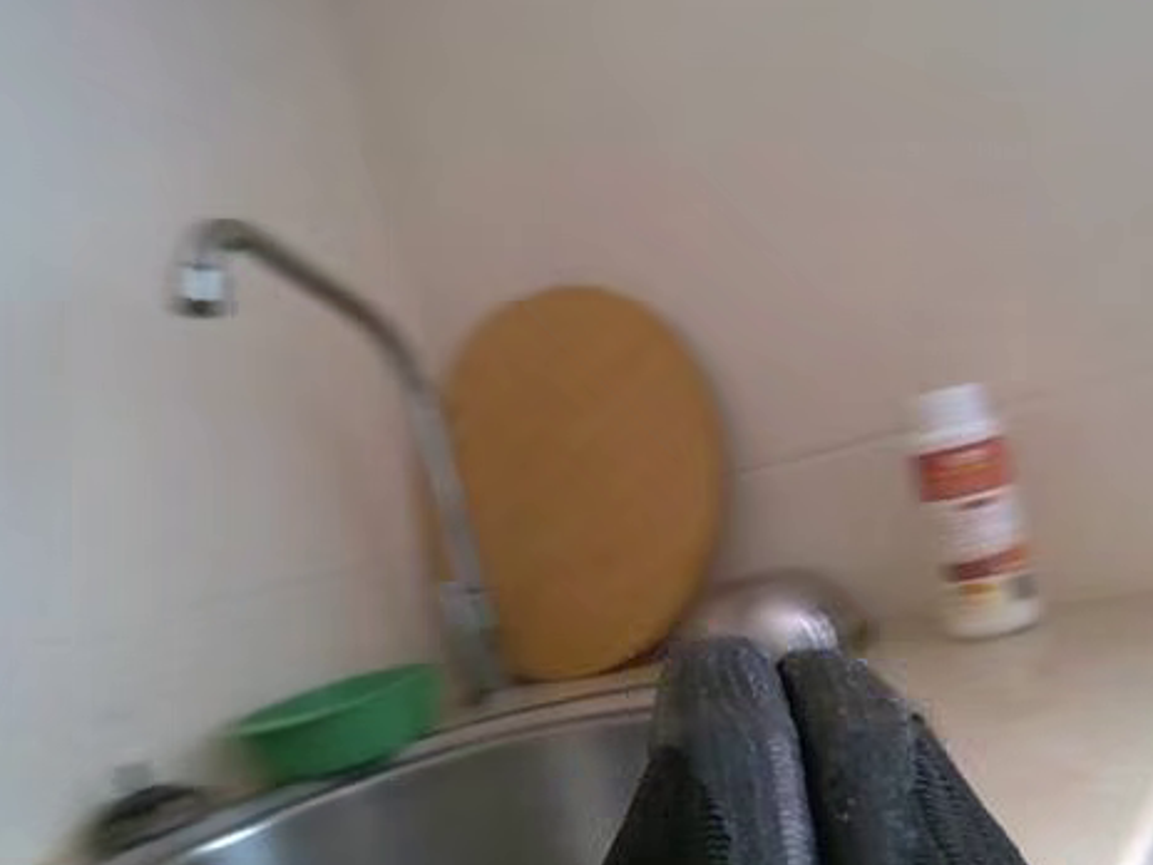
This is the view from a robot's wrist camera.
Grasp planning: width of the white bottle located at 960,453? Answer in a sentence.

The estimated width of the white bottle located at 960,453 is 4.7 centimetres.

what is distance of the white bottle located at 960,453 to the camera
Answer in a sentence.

Relative to the camera, the white bottle located at 960,453 sits at a depth of 53.3 centimetres.

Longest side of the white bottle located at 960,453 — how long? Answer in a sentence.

The true length of the white bottle located at 960,453, not its pixel size, is 13.3 centimetres.

